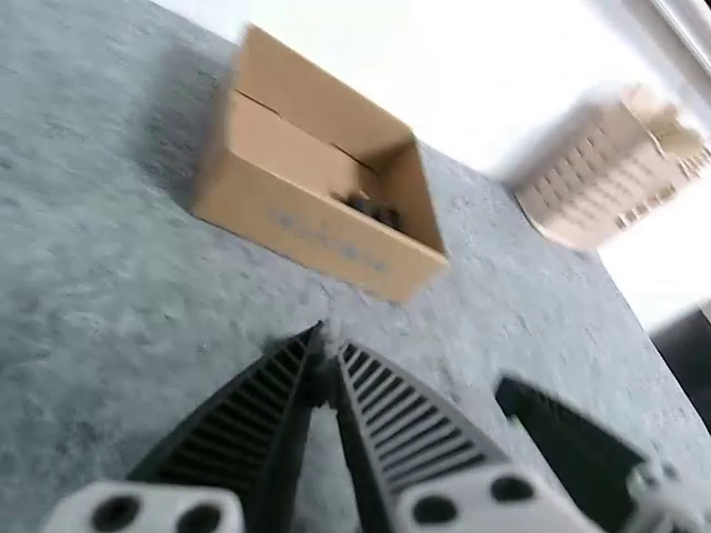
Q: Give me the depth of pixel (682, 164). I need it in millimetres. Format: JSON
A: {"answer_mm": 578}
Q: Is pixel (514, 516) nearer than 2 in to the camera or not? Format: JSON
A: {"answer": false}
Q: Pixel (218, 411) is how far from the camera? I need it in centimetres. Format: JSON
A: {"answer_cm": 9.9}
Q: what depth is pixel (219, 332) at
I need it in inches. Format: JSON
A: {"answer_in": 9.5}
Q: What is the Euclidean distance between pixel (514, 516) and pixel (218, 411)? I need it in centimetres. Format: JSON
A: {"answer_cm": 5.8}
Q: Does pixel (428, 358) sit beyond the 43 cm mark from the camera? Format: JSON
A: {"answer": false}
